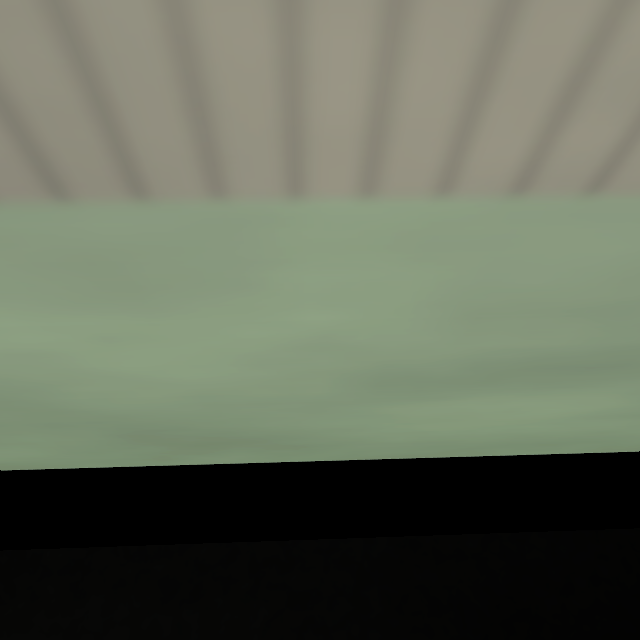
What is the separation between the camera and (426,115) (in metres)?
0.48

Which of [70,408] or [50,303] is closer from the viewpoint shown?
[50,303]

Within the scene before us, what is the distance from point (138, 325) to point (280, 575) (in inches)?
42.18

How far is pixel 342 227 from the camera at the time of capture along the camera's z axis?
0.63 meters

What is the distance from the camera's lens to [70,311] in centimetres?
79.0

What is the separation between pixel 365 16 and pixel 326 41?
0.116ft

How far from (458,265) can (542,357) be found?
42.5 centimetres

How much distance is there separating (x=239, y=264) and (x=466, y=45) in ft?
1.26

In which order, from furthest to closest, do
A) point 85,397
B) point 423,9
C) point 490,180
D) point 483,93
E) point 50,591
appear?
point 50,591
point 85,397
point 490,180
point 483,93
point 423,9

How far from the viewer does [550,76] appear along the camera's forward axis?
1.464 ft

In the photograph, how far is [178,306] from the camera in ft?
2.58

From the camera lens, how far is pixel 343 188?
1.851ft

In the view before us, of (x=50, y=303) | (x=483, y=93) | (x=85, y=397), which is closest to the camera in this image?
(x=483, y=93)

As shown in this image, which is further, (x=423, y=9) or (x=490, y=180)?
(x=490, y=180)

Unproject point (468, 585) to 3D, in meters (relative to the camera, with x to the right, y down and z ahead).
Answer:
(0.450, 0.805, 1.565)

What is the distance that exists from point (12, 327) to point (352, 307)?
54.7cm

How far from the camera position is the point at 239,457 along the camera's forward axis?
5.643 feet

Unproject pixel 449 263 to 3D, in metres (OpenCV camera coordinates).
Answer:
(0.177, -0.077, 0.706)

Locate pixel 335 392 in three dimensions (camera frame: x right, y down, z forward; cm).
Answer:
(3.5, 16.4, 116.7)

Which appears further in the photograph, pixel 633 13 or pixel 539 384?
pixel 539 384

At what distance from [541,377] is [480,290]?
45.7 cm

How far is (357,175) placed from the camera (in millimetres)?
547

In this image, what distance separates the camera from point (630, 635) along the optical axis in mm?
1514
